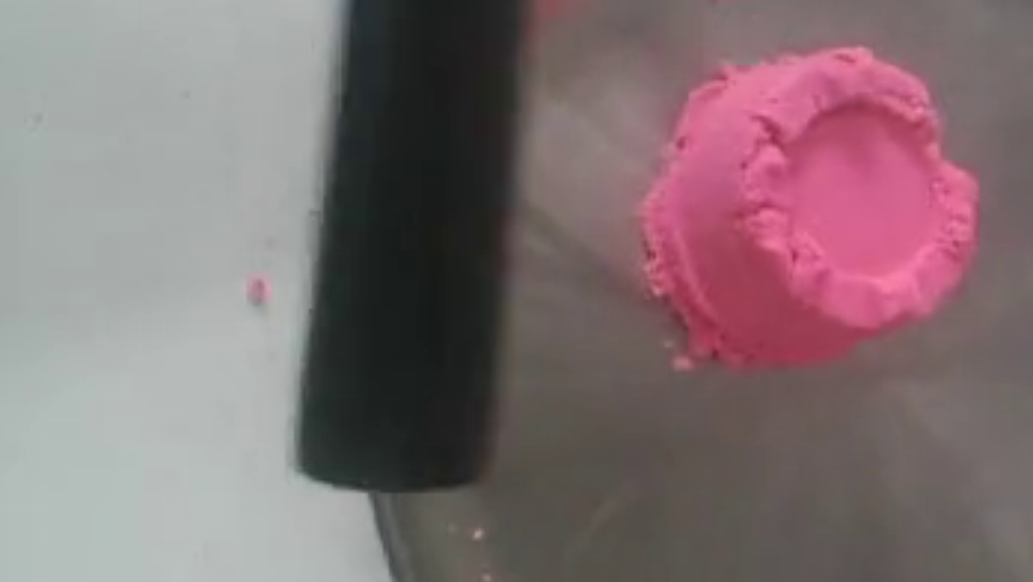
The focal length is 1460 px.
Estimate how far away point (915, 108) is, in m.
0.357
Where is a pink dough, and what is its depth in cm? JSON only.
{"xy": [805, 218], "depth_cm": 34.2}
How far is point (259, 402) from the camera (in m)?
0.323
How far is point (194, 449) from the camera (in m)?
0.317
